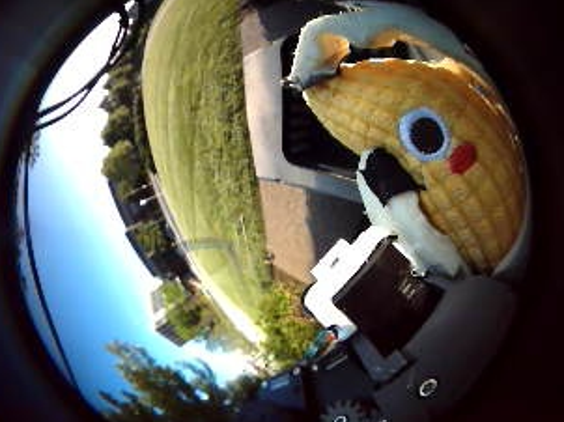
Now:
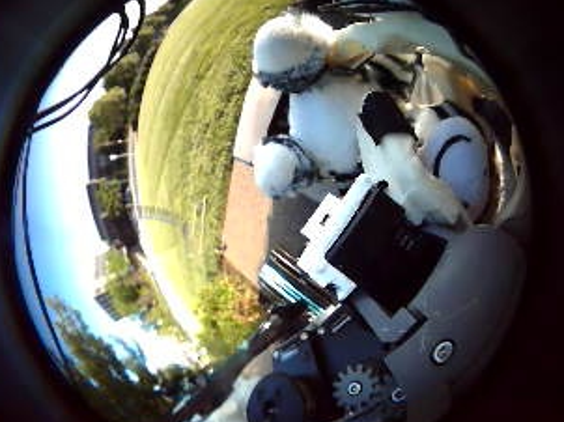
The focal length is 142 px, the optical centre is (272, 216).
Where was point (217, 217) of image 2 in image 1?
[257, 230]
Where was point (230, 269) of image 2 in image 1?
[283, 276]
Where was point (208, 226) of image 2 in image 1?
[251, 241]
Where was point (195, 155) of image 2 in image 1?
[219, 181]
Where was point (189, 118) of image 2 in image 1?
[201, 148]
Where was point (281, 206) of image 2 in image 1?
[316, 206]
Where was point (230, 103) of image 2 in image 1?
[234, 123]
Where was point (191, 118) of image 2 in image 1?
[203, 148]
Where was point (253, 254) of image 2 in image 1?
[301, 257]
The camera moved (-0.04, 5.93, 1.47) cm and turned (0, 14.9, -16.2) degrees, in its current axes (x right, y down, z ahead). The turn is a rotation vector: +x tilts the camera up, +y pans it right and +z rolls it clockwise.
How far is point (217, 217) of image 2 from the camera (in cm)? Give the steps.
Match in image 1: (257, 230)
Lens distortion: small
Without the rotation = (257, 230) rotated by (0, -14.9, 16.2) degrees = (215, 220)
Disparity in y = 220 - 217 = 3 px, too small to triangulate
Estimated depth ≈ 185.2 cm
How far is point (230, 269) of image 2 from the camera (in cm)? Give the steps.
Match in image 1: (283, 276)
Lens distortion: small
Without the rotation = (283, 276) rotated by (0, -14.9, 16.2) degrees = (228, 273)
Disparity in y = 273 - 269 = 4 px, too small to triangulate
Estimated depth ≈ 207.9 cm
